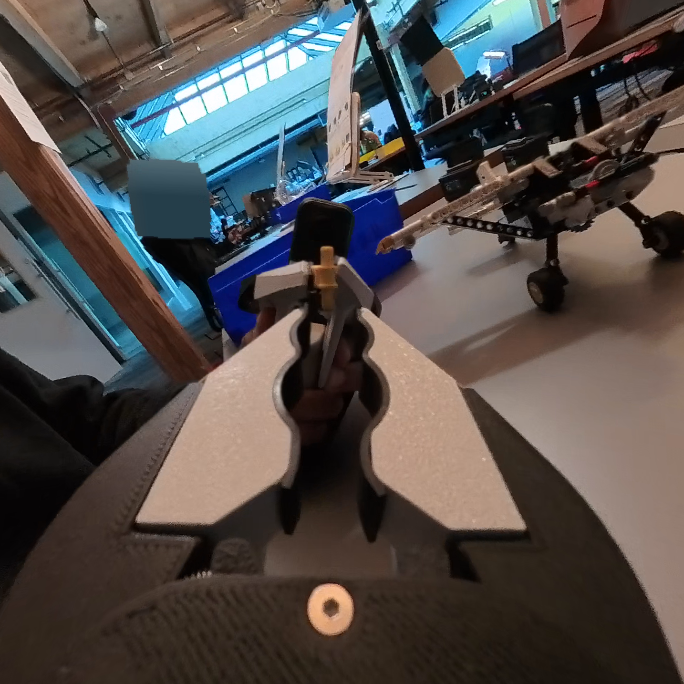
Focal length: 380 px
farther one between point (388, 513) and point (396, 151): point (396, 151)
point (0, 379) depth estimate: 0.317 m
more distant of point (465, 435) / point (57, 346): point (57, 346)
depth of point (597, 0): 1.700 m
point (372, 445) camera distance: 0.079 m
